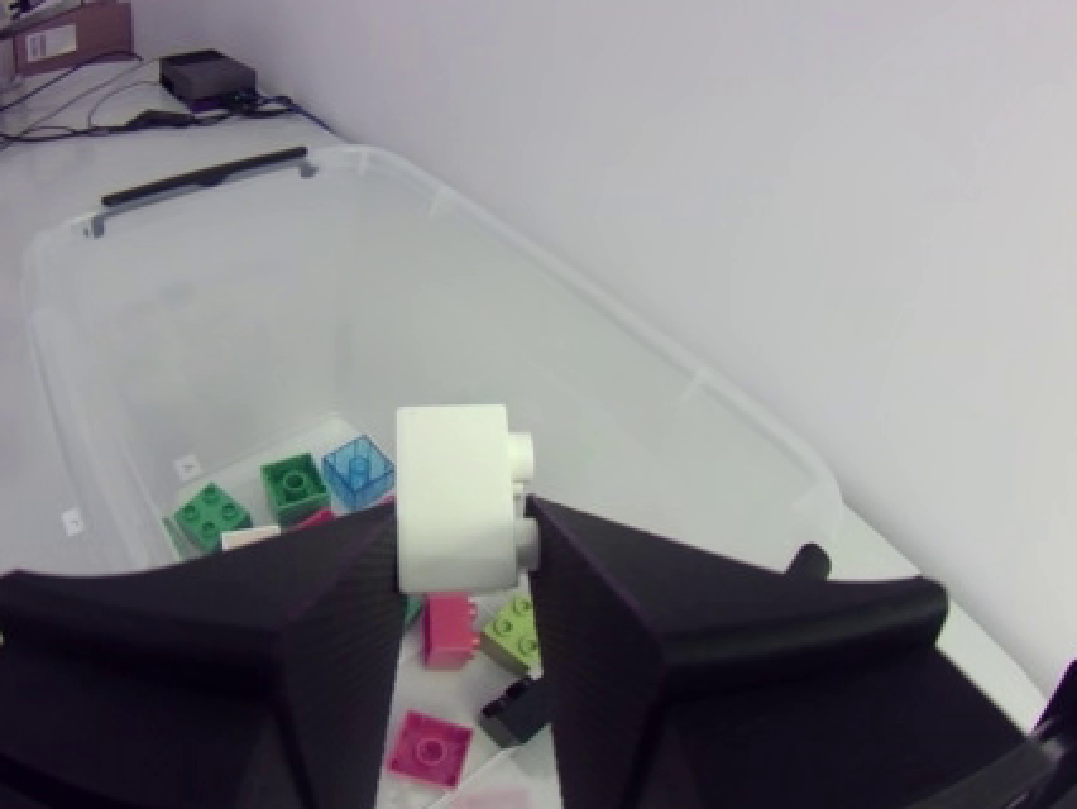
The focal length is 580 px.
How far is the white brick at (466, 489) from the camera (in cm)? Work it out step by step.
Physical span ~ 3.4 cm
Edge pixels: (464, 404), (469, 594)
Span in the image = sqrt((469 - 464)**2 + (594 - 404)**2) = 190 px
Depth = focal length * physical span / span in the image = 580 * 3.4 / 190 = 10.4 cm
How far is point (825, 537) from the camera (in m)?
0.14
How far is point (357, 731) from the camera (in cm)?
6.1
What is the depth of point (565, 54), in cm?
47.4
